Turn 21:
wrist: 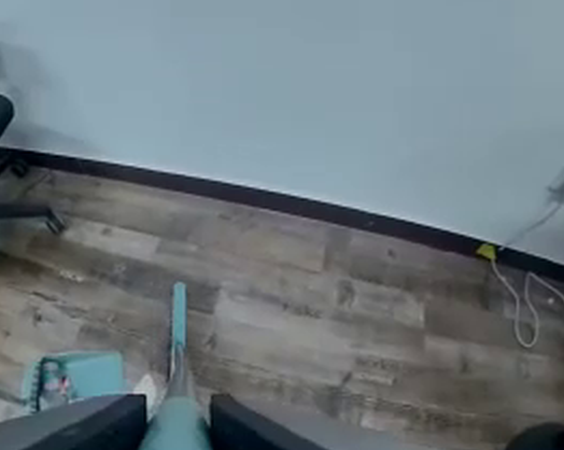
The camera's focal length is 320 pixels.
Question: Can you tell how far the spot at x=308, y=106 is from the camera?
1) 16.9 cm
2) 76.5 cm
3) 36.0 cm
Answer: 2) 76.5 cm

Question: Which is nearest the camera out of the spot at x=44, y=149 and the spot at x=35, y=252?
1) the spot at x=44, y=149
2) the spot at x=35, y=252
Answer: 2) the spot at x=35, y=252

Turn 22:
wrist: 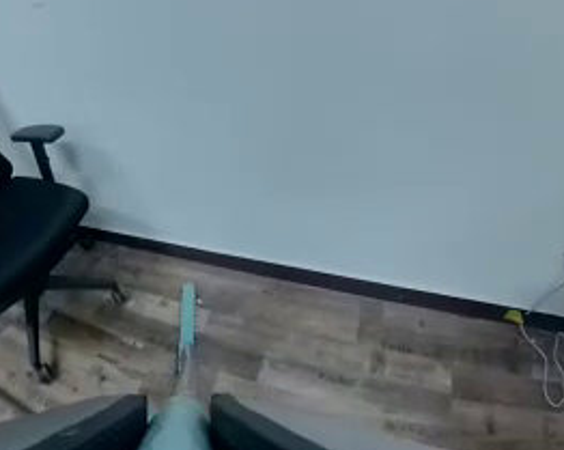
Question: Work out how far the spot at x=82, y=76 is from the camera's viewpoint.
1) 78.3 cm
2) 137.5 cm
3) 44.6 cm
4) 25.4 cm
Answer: 1) 78.3 cm

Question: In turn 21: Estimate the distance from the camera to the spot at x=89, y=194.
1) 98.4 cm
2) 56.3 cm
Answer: 1) 98.4 cm

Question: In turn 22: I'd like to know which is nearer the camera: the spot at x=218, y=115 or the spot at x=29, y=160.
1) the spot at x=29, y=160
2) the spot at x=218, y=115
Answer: 2) the spot at x=218, y=115

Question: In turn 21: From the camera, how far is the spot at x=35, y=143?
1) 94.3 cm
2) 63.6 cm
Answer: 1) 94.3 cm

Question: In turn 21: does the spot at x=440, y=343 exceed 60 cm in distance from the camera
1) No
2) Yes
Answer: 2) Yes

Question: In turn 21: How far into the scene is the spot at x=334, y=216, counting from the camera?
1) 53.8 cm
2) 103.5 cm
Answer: 2) 103.5 cm

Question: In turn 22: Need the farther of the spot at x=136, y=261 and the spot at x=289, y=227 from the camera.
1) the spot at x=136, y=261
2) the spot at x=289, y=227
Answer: 1) the spot at x=136, y=261

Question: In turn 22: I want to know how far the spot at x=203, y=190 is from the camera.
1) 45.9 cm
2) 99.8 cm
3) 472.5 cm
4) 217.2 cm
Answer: 2) 99.8 cm

